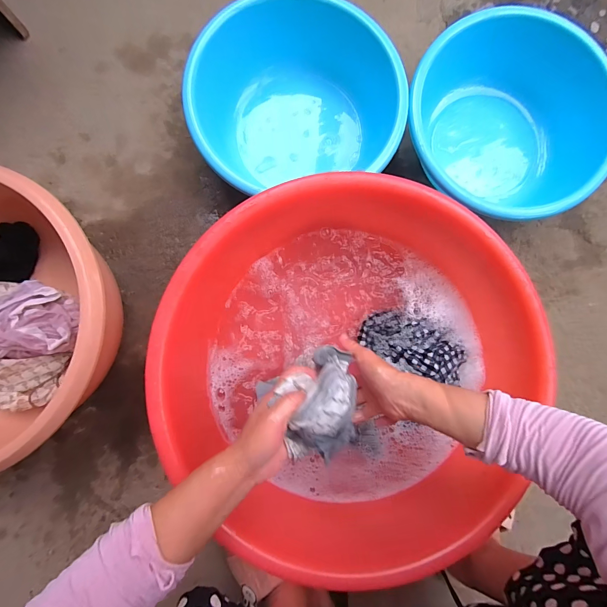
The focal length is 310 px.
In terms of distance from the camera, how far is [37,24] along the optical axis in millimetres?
612

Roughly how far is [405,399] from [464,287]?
25.7cm

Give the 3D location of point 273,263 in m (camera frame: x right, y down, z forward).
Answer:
(-0.051, -0.067, 0.530)

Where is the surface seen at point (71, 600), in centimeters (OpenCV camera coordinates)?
(-18.8, 24.1, 24.8)

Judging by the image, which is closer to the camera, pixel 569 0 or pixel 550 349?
pixel 550 349

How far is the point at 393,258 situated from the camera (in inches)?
21.02

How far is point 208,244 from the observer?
410 mm

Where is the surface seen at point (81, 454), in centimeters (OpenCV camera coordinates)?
(-40.1, 27.3, 56.2)

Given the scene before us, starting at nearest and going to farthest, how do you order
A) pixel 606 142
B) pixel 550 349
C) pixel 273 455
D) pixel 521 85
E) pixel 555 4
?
pixel 273 455
pixel 550 349
pixel 606 142
pixel 521 85
pixel 555 4

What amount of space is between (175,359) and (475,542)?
1.516ft

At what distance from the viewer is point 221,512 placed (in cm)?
30.4

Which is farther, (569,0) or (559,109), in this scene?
(569,0)

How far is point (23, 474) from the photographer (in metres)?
0.565

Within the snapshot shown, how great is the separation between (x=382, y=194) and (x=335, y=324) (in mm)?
214

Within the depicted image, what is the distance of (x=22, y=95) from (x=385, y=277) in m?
0.743

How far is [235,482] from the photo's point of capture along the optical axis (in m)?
0.309

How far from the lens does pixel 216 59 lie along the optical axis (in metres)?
0.492

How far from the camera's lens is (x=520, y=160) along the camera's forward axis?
0.604 meters

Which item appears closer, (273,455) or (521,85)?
(273,455)

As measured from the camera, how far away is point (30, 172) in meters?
0.597

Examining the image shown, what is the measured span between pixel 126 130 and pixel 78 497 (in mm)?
670

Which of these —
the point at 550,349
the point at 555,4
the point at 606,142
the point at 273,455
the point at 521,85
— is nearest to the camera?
the point at 273,455

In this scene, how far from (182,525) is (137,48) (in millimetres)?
790
